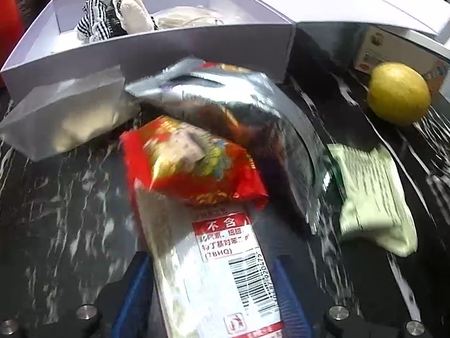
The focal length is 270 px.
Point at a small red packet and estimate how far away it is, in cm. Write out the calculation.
Pixel: (193, 167)
Edges: (183, 201), (206, 131)
Span in pixels = sqrt((206 - 183)^2 + (201 - 131)^2) = 74 px
True span ≈ 3.1 cm
Distance from the camera = focal length * true span / span in pixels = 270 * 3.1 / 74 = 11.3 cm
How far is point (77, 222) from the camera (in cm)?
13.9
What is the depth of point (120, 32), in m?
0.223
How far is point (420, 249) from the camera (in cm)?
13.4
